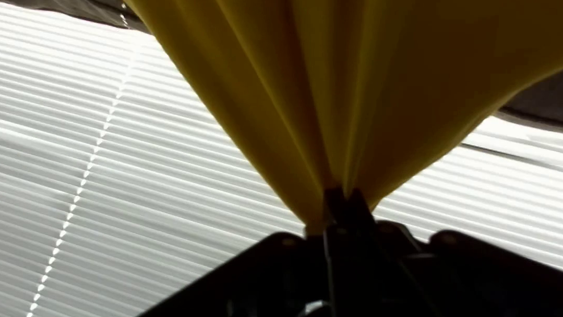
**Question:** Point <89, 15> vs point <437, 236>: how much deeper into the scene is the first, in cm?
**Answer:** 49.3

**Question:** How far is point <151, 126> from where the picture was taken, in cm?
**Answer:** 89.1

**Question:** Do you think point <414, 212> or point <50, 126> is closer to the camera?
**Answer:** point <414, 212>

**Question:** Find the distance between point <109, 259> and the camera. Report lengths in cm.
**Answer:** 84.0

